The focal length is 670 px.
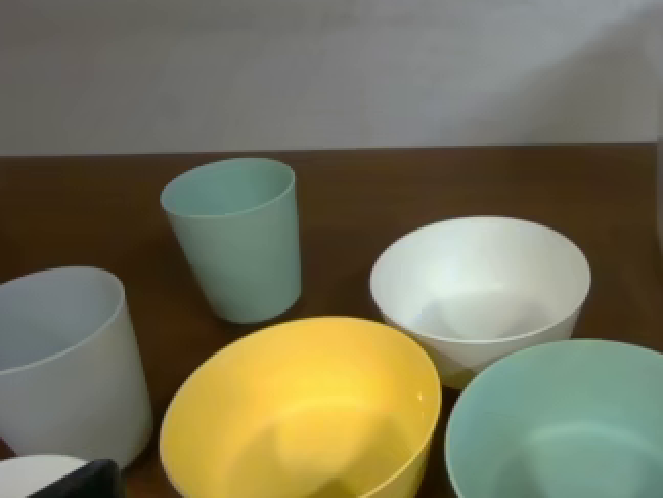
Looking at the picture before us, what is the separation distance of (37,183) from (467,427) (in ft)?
1.75

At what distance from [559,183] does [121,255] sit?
13.68 inches

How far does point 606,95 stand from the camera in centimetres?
56.0

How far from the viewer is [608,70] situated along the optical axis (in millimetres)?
549

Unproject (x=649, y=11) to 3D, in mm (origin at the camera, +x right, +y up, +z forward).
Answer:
(263, 198, 514)

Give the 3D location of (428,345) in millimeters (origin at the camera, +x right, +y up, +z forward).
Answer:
(47, -46, 314)

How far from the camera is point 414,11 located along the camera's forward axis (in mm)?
568

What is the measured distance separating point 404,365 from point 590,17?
390 millimetres

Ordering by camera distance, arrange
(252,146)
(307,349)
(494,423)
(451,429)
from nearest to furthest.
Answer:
(451,429)
(494,423)
(307,349)
(252,146)

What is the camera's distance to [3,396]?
29.5 cm

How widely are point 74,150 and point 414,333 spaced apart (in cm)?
52.7

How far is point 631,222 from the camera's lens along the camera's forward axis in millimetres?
461

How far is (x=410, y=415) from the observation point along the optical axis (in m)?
0.29

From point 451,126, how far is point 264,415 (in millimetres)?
381

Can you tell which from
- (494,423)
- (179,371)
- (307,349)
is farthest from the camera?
(179,371)

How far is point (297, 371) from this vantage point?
0.32m

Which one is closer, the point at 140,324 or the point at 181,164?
the point at 140,324

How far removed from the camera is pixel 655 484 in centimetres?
27.0

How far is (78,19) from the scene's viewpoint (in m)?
0.65

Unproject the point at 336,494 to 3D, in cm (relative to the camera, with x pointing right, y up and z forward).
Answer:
(0.3, -10.8, 29.5)

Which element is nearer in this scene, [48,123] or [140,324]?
[140,324]

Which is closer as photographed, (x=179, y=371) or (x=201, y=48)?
(x=179, y=371)

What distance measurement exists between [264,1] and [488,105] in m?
0.21
